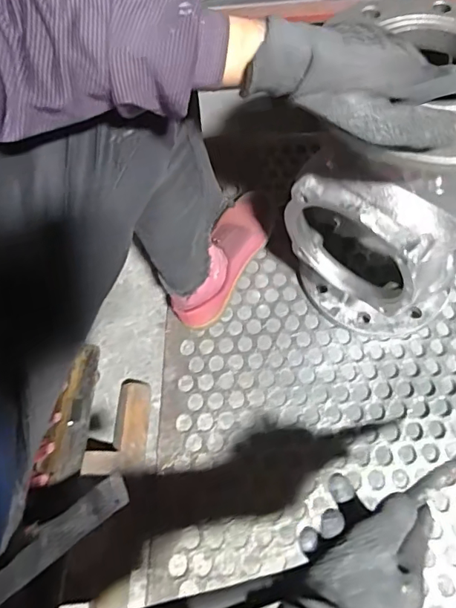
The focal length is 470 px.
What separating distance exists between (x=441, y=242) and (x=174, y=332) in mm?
392

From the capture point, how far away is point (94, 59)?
9.92 inches

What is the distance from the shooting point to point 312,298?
26.36 inches

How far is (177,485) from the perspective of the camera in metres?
0.636

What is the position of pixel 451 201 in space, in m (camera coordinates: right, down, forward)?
(0.209, -0.098, 0.415)

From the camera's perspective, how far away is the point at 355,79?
0.890 feet

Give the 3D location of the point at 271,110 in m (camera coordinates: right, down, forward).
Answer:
(0.081, -0.363, 0.810)

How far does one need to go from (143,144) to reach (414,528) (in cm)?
37.0

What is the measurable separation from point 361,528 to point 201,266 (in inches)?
12.50

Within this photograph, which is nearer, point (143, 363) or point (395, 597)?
point (395, 597)

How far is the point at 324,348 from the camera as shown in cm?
66.3

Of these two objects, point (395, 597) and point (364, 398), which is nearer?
point (395, 597)

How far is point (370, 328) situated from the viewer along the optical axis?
2.094 feet

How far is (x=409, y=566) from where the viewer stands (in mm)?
391

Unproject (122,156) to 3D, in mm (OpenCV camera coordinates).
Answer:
(-85, -122, 369)

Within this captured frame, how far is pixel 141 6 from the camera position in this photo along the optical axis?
243 mm

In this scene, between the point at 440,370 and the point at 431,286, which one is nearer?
the point at 431,286

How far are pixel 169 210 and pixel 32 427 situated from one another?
0.697 ft

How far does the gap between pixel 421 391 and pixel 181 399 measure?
1.002 feet

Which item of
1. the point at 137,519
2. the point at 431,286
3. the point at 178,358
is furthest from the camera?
the point at 178,358

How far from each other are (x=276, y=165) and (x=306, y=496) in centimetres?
47.8

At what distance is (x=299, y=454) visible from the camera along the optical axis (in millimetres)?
627

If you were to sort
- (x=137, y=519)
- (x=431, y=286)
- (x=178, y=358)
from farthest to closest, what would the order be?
1. (x=178, y=358)
2. (x=137, y=519)
3. (x=431, y=286)
